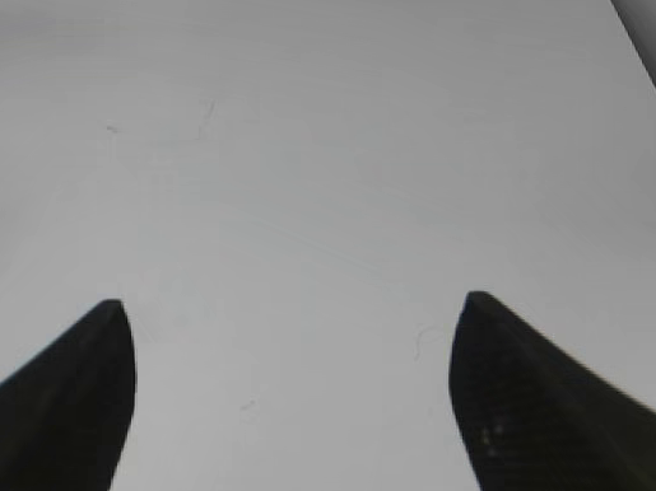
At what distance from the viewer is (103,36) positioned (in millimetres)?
493

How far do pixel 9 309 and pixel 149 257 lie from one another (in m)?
0.08

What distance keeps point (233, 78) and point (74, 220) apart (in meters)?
0.16

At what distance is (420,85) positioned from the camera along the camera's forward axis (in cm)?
47.5

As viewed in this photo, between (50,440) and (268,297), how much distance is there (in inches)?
11.21

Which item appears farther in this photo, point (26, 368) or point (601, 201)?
point (601, 201)

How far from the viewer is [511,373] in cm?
9.9

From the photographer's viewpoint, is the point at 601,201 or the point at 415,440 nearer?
the point at 415,440

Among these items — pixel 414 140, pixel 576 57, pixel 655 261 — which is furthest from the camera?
pixel 576 57

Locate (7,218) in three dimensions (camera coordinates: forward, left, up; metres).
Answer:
(0.388, 0.202, 0.017)

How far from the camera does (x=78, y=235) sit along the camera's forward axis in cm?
38.4

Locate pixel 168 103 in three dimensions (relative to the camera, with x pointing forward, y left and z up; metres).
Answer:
(0.453, 0.117, 0.105)

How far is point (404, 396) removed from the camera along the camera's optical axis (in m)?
0.34

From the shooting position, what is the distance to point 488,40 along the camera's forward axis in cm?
50.9

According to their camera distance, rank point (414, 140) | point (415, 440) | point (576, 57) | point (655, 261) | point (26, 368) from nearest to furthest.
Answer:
1. point (26, 368)
2. point (415, 440)
3. point (655, 261)
4. point (414, 140)
5. point (576, 57)

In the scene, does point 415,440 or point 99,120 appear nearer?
point 415,440

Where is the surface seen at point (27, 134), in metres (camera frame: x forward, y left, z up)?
(0.429, 0.210, 0.078)

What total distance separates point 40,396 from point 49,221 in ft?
1.10

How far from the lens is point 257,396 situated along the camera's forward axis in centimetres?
33.2

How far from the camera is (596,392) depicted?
0.289 feet

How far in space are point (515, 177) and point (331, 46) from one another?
0.597ft

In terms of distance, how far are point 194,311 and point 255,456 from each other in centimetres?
8.9

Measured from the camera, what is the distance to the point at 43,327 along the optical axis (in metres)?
0.35
